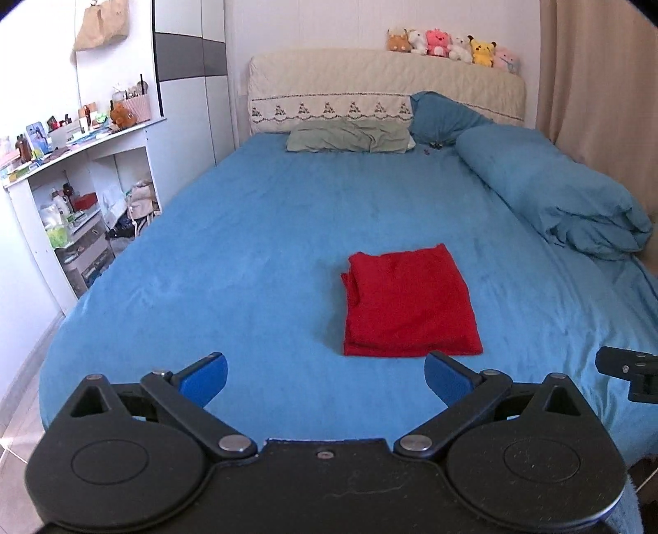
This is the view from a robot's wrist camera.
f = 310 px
### closest to cam between point x=339, y=27 and point x=298, y=415?
Point x=298, y=415.

### How far off is point x=435, y=42 from whoever took this picture?
~132.8 centimeters.

### Is it point x=396, y=331 or point x=177, y=139 that's farther from the camera?
Point x=177, y=139.

### Please tell me the depth of point x=430, y=87 as seen from the camera.
~145.8 centimeters.

